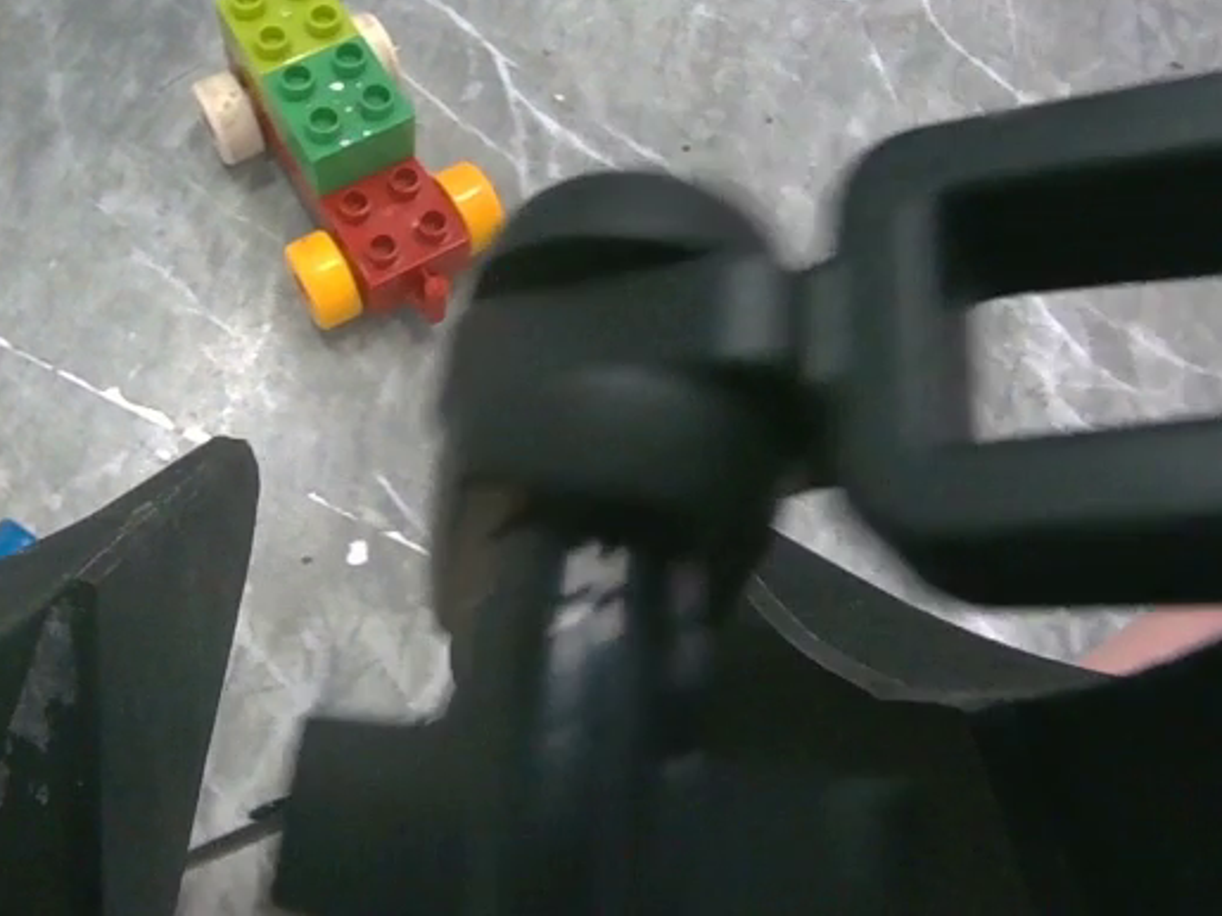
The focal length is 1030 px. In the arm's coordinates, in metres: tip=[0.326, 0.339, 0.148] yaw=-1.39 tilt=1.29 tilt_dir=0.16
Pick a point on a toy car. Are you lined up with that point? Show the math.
Toy car: at (309, 103)
Going straight down, the gripper lands at: (416, 625)
Error right in the image ≈ -0.034 m
Error up in the image ≈ 0.131 m
Image right, in the arm's axes = (cos(yaw), sin(yaw)) = (cos(-1.39), sin(-1.39)) = (0.180, -0.984)
Image up, in the arm's axes = (-sin(yaw), cos(yaw)) = (0.984, 0.180)
Move = error right × image right + error up × image up = -0.034 × (0.180, -0.984) + 0.131 × (0.984, 0.180) = (0.123, 0.057) m
Goal = tip + move = (0.326, 0.339) + (0.123, 0.057) = (0.449, 0.396) m
Length of the move = √(0.123² + 0.057²) = 0.136 m
Lined up (within 0.02 m)? 0.136 ≥ 0.02, so no
